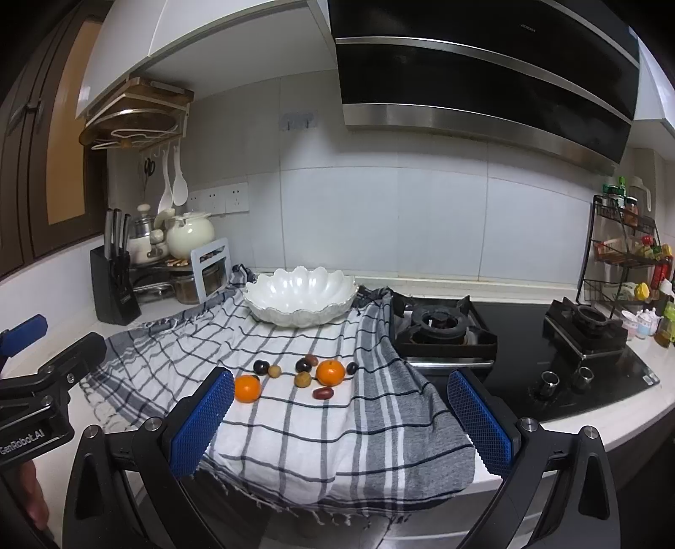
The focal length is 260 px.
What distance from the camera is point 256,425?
1.052ft

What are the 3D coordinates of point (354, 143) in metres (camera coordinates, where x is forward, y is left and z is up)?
(0.629, -0.036, 0.399)

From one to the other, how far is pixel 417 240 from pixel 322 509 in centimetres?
67.1

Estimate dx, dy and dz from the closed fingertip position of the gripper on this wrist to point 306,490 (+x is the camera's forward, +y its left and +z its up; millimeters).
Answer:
(116, 44, -206)

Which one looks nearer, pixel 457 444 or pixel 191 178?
pixel 457 444

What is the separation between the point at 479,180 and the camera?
0.611 m

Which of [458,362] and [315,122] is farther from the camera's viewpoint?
[315,122]

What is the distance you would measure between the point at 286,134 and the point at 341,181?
21.8cm

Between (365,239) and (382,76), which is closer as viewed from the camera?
(382,76)

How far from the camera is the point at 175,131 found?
56.2 centimetres

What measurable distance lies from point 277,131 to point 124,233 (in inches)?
20.69

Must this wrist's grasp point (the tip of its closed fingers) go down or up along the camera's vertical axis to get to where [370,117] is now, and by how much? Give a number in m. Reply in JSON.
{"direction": "up", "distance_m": 0.442}

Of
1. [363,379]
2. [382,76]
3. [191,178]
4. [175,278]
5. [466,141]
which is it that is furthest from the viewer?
[191,178]

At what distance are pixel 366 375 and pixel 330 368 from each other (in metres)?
0.061

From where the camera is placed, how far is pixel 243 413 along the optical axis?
34.0 centimetres

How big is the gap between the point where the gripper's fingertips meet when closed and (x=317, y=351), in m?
0.380

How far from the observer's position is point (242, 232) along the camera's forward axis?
778 millimetres

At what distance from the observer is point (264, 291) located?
2.245ft

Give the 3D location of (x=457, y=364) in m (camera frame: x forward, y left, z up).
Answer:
(0.423, -0.208, -0.133)

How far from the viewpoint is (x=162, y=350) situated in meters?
0.470

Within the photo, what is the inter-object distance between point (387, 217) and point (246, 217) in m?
0.432

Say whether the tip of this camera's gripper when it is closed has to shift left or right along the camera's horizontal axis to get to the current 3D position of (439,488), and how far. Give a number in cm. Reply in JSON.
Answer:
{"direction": "right", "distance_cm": 11.5}

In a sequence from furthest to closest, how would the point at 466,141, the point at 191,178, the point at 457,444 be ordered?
1. the point at 191,178
2. the point at 466,141
3. the point at 457,444

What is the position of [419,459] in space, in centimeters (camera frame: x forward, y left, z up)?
(25.8, -9.6, -20.6)

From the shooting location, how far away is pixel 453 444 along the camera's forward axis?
0.855 ft

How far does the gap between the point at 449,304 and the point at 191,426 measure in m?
0.588

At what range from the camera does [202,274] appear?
2.200 feet
